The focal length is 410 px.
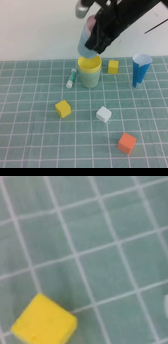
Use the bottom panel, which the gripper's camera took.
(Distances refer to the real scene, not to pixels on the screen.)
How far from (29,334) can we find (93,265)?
0.09 m

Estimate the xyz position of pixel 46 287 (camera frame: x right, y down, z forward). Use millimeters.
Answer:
(-31, 23, 352)

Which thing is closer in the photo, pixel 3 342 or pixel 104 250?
pixel 3 342

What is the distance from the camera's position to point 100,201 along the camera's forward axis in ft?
1.26

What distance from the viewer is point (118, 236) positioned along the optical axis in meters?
0.37

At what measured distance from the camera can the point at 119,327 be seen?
1.124 feet

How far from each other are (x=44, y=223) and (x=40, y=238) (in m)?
0.01

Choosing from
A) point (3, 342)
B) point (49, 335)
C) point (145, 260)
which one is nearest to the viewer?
point (49, 335)

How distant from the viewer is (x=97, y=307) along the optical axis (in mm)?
347

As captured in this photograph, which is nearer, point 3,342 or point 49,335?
point 49,335

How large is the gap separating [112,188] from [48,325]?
0.497 feet

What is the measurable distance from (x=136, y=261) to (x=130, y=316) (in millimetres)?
51

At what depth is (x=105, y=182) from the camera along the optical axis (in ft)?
1.28

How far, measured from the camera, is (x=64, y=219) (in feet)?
1.24

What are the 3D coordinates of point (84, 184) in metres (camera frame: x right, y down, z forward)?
(0.001, -0.069, 0.390)

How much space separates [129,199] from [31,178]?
0.09 meters

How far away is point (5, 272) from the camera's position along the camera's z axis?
357mm

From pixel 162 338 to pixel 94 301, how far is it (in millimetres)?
65

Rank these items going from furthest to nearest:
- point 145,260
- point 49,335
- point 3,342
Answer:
1. point 145,260
2. point 3,342
3. point 49,335

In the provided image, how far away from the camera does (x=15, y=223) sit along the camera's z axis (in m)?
0.37

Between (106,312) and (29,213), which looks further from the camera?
(29,213)

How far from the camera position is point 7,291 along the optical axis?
1.150 ft

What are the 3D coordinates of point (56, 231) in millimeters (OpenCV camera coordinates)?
(-24, -25, 372)
